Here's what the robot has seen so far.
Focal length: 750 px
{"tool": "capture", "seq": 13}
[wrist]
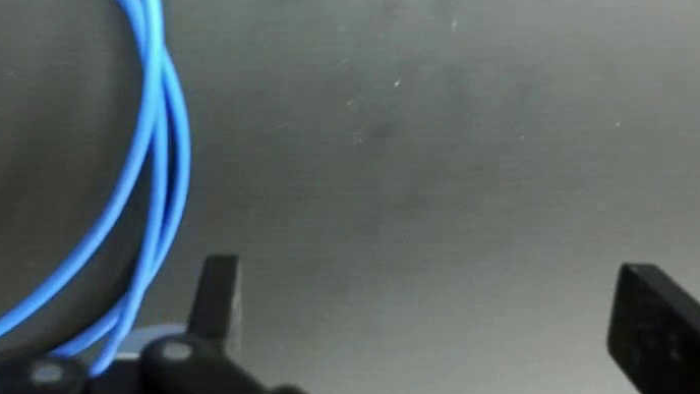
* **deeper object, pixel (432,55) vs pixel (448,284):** Pixel (448,284).
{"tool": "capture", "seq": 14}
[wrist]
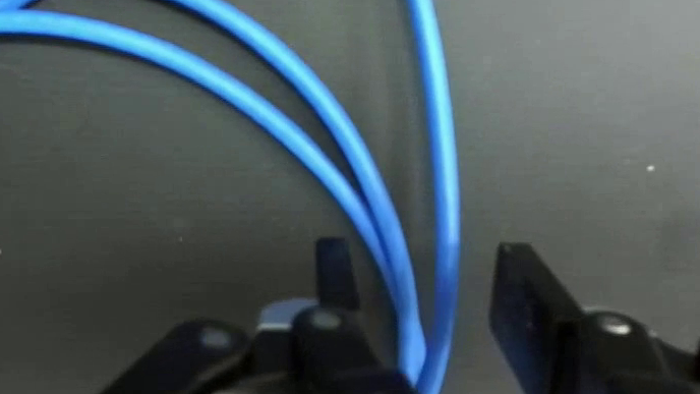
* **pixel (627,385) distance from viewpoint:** 10.5 centimeters.
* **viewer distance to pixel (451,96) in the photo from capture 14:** 20.0 centimeters.
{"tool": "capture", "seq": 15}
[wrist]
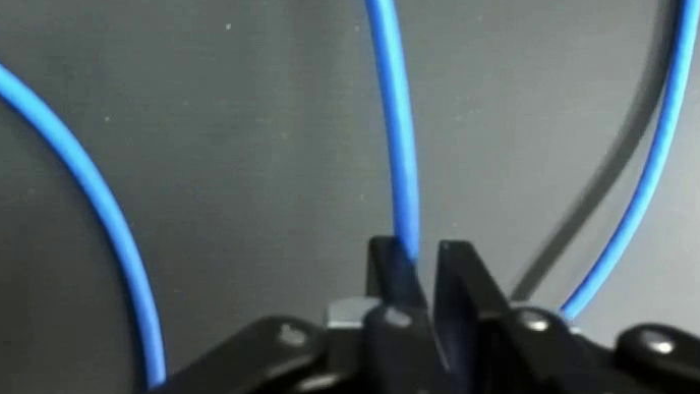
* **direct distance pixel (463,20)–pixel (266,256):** 9.3 centimeters.
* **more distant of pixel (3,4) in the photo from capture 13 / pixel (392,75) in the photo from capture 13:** Pixel (392,75) in the photo from capture 13.
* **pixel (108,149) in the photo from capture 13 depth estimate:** 26.9 centimeters.
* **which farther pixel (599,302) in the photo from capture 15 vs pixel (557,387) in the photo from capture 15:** Pixel (599,302) in the photo from capture 15.
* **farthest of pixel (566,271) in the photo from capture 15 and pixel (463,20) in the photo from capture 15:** Pixel (566,271) in the photo from capture 15.
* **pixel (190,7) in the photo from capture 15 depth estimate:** 19.1 centimeters.
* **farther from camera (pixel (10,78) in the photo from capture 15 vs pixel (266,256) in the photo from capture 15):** Pixel (266,256) in the photo from capture 15.
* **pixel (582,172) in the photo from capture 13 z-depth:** 31.6 centimeters.
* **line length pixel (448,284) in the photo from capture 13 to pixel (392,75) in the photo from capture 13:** 9.7 centimeters.
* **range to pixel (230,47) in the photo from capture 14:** 19.9 centimeters.
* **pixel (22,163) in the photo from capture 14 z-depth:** 20.7 centimeters.
